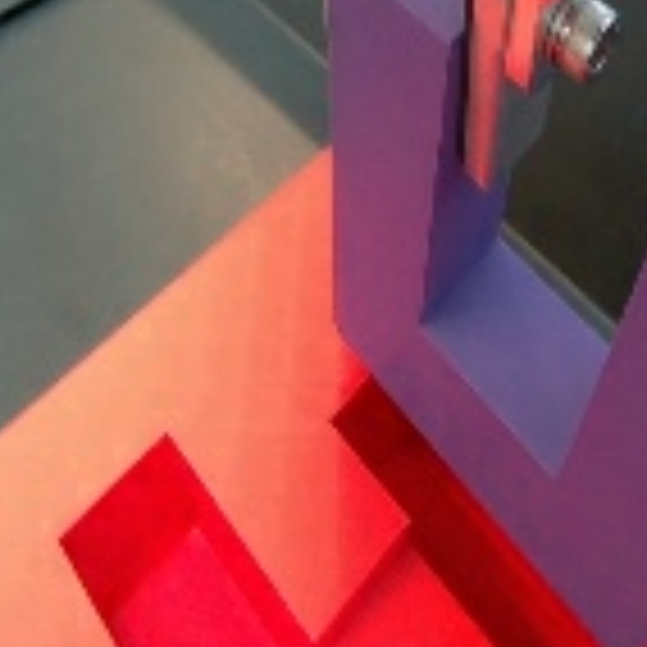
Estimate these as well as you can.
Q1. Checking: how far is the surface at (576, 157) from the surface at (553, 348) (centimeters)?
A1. 12.3 centimeters or so.

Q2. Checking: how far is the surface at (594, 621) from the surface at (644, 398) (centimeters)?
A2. 6.7 centimeters or so.

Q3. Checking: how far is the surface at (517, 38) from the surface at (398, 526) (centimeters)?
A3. 11.1 centimeters or so.

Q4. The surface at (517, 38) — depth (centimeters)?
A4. It's 11.0 centimeters away.

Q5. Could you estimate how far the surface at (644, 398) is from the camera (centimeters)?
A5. It's roughly 11.9 centimeters from the lens.

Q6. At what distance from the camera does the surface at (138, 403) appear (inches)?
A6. Around 8.4 inches.

